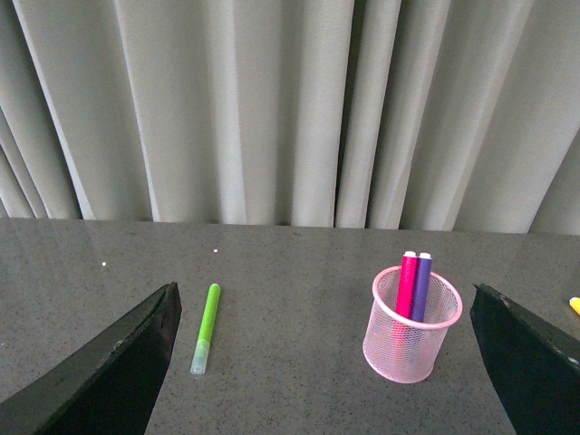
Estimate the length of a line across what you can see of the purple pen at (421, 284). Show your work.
Real span ~ 6.9 cm
Opposite edges: (416, 321), (426, 253)
Span in pixels = sqrt((426 - 416)**2 + (321 - 253)**2) = 69 px
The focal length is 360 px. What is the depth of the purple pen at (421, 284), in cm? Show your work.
Depth = focal length * real span / span in pixels = 360 * 6.9 / 69 = 36.0 cm
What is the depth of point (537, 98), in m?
0.568
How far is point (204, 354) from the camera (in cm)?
40.6
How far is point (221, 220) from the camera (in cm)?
69.3
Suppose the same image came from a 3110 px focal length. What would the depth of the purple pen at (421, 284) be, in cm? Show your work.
Depth = focal length * real span / span in pixels = 3110 * 6.9 / 69 = 311.0 cm
